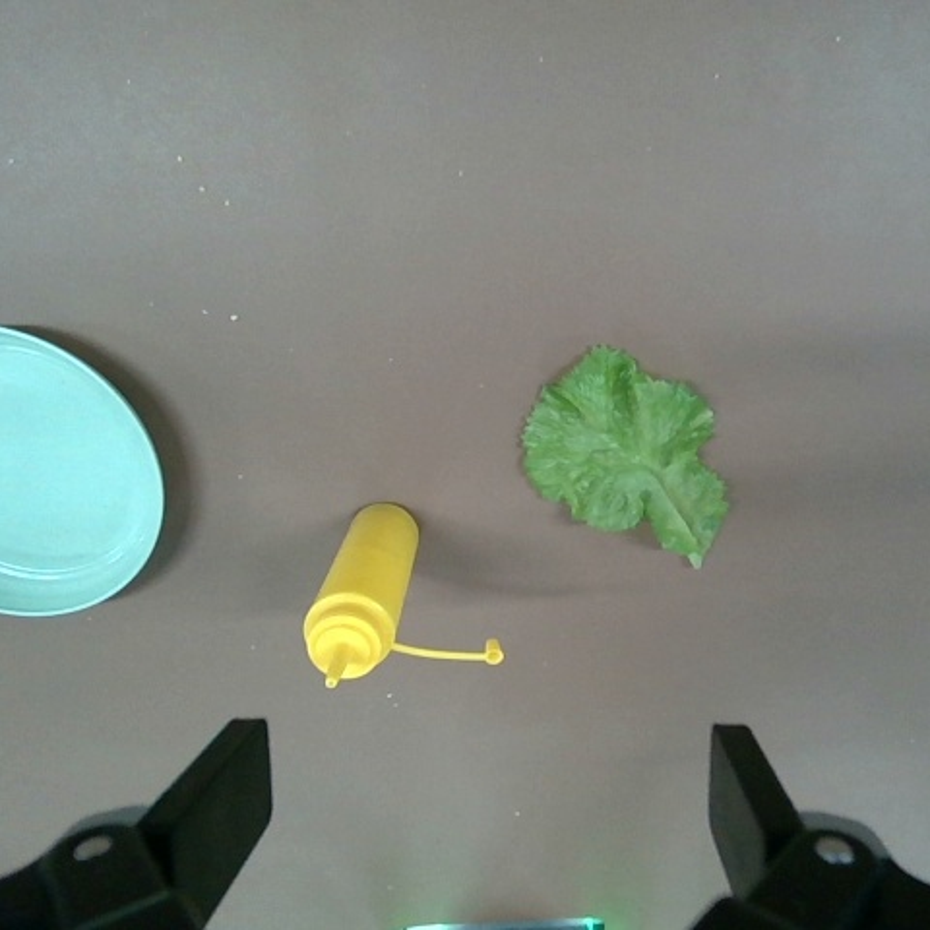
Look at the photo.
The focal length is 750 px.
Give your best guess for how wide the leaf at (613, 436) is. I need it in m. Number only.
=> 0.142
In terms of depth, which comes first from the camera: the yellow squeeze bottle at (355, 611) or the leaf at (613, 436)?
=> yellow squeeze bottle
